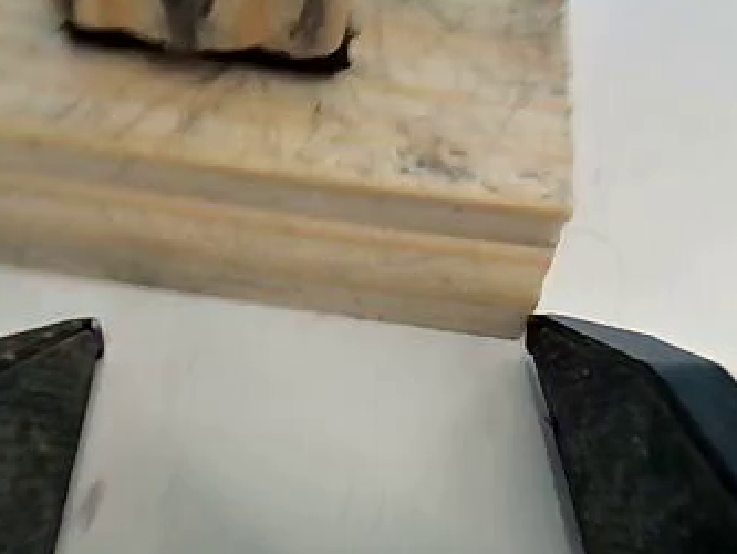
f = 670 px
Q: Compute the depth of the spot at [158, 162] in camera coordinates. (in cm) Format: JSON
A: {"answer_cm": 9.0}
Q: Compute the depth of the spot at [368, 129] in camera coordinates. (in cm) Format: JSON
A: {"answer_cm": 9.4}
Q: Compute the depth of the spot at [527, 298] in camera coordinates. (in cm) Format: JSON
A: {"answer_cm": 10.2}
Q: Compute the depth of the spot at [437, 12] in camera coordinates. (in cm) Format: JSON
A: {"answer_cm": 11.2}
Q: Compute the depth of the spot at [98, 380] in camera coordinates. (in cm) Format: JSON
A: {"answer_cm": 9.9}
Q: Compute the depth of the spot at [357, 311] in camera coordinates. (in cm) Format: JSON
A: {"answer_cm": 10.8}
